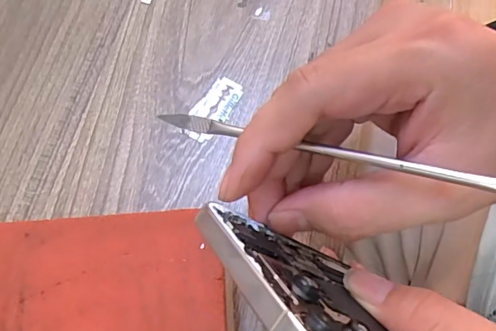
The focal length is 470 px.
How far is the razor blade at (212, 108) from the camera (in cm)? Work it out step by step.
Edge pixels: (237, 83), (189, 137)
Physical span ≈ 4.2 cm
Span in pixels = √((237 - 189)² + (137 - 83)²) = 72 px
Distance from the camera = focal length · physical span / span in pixels = 470 · 4.2 / 72 = 27.4 cm
